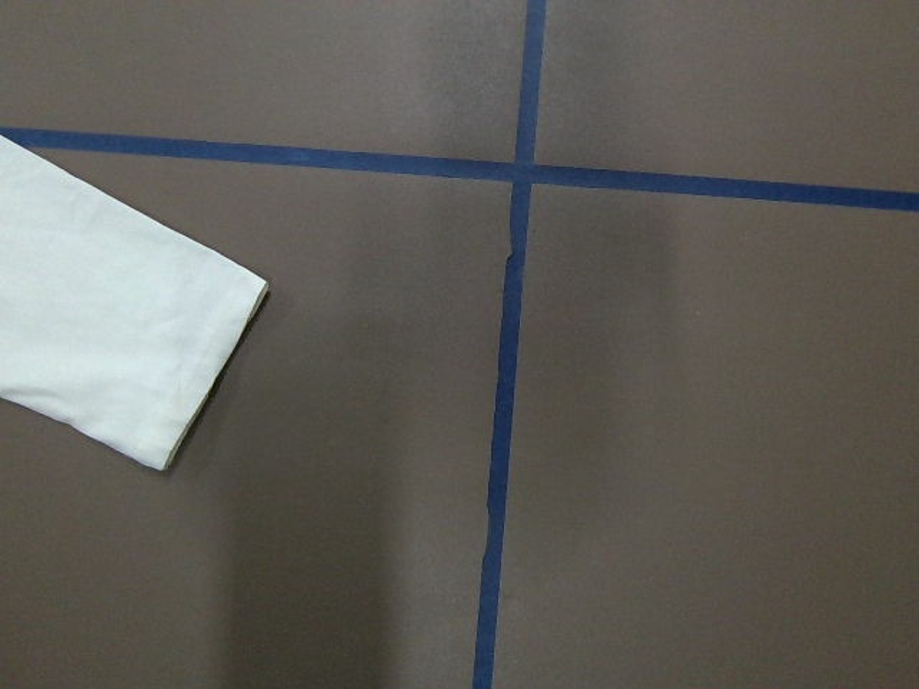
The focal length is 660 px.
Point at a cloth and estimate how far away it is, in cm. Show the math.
Pixel: (122, 315)
Edges: (29, 406), (134, 212)
Apparent size = √((134 - 29)² + (406 - 212)²) = 221 px
Physical size ≈ 11.9 cm
Depth = focal length · physical size / apparent size = 660 · 11.9 / 221 = 35.5 cm
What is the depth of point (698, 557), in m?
0.35
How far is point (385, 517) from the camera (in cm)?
35.6
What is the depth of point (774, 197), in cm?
35.6
